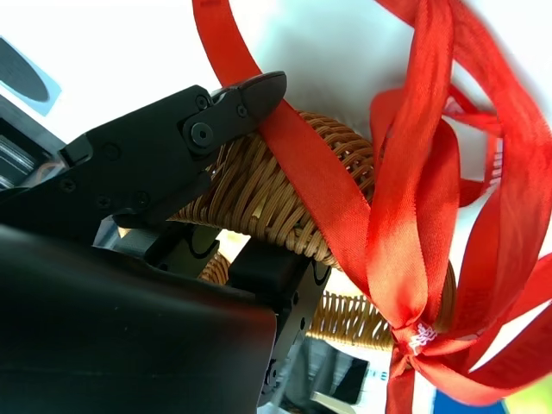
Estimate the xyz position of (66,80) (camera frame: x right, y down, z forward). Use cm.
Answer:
(-17.8, -10.9, 28.4)

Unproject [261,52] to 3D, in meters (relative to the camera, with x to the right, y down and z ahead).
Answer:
(-0.009, -0.083, 0.178)

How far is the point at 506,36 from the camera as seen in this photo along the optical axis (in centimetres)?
12.5

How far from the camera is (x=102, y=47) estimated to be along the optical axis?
9.10 inches

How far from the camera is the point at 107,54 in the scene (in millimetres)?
235

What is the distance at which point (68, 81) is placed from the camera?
28.4cm

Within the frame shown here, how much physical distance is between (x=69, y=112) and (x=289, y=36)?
0.867 feet

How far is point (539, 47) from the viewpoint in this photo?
4.87 inches

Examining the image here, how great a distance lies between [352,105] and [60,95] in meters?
0.274

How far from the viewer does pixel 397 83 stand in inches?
6.25

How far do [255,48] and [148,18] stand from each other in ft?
0.227

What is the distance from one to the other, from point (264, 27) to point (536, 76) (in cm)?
11.8

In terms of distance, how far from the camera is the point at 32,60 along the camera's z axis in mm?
281

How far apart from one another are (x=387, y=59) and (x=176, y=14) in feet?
0.379

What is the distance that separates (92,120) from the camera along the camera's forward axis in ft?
1.053

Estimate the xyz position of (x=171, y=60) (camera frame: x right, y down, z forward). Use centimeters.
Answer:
(-6.8, -9.4, 21.4)

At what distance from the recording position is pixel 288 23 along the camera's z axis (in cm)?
15.8
